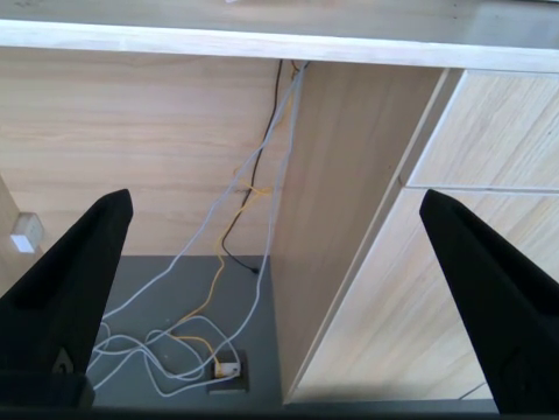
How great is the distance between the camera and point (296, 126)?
872 mm

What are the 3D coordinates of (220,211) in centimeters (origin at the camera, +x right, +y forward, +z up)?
(-16.8, 110.8, -0.7)

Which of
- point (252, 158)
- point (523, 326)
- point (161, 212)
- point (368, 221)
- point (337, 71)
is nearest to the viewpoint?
point (523, 326)

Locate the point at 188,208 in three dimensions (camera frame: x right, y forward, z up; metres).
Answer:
(-0.259, 1.089, 0.003)

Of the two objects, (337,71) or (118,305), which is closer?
(337,71)

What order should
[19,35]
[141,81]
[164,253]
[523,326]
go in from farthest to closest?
[164,253] → [141,81] → [19,35] → [523,326]

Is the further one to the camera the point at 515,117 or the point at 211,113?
the point at 211,113

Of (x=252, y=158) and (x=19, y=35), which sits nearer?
(x=19, y=35)

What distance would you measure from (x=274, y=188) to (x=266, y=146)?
5.73 inches

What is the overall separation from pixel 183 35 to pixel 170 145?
0.700 m

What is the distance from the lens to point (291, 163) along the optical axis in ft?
3.065

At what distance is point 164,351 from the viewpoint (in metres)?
1.047

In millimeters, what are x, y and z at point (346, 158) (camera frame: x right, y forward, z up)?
(96, 566, 73)

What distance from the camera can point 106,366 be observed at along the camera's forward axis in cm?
100.5

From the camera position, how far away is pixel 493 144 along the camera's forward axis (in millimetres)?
364

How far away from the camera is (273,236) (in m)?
1.174

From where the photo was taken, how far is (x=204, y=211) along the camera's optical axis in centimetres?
110.2

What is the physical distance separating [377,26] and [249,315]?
0.971 meters

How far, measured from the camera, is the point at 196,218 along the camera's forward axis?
112.0cm

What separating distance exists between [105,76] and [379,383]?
87.8 cm

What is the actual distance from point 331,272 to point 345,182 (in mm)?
148

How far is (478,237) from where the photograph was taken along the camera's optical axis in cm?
10.8

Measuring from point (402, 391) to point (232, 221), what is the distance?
0.618m
